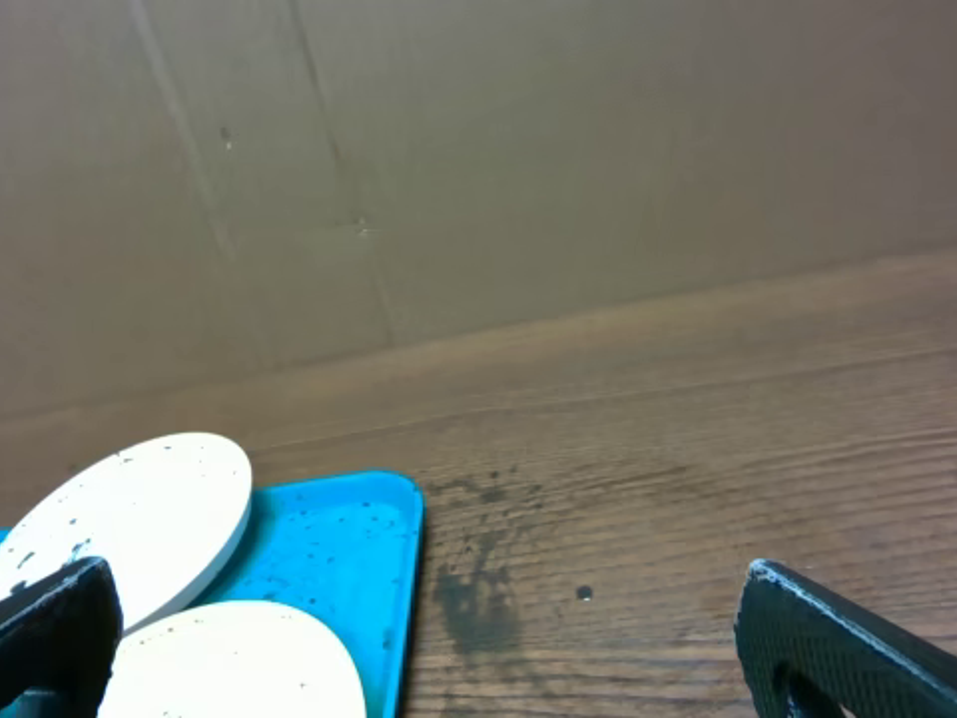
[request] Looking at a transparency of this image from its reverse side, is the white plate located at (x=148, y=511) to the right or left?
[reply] right
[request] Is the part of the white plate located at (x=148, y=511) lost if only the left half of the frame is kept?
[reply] no
